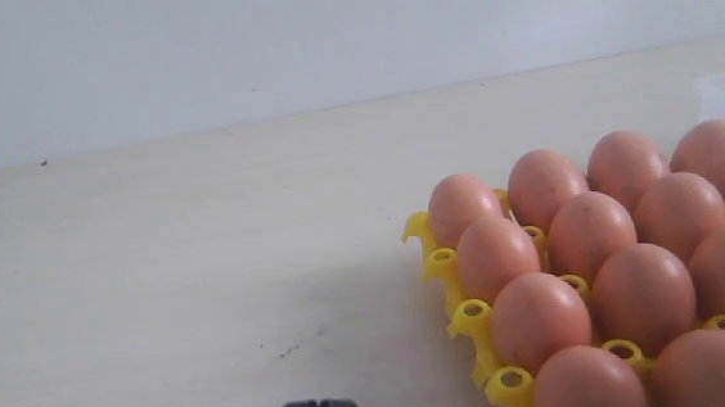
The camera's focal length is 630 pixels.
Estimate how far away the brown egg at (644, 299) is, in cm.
26.6
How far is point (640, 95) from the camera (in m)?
0.590
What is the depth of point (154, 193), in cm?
56.6
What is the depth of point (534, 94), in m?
0.623
